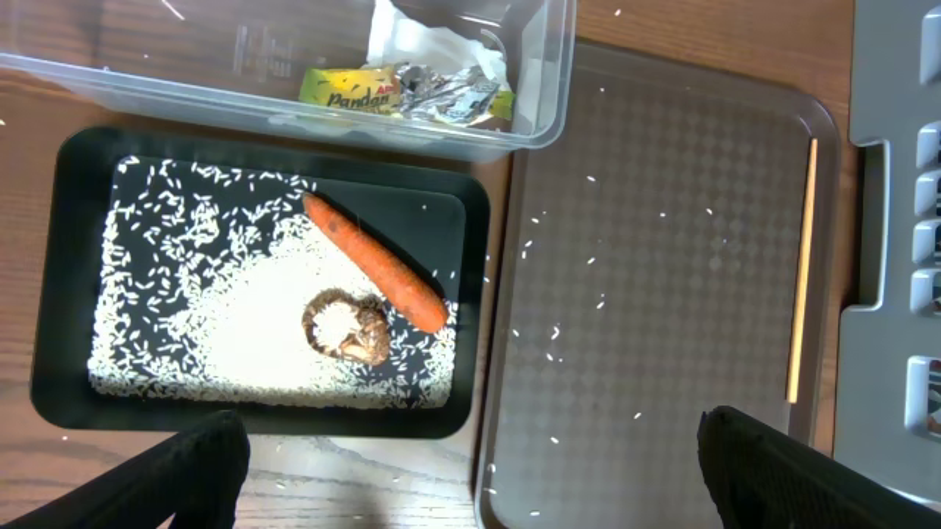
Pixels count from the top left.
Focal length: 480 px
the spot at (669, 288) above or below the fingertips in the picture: above
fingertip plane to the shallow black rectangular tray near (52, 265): 0.20 m
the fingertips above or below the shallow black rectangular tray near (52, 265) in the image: below
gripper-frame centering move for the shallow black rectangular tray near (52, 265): left: 0.27 m / down: 0.06 m
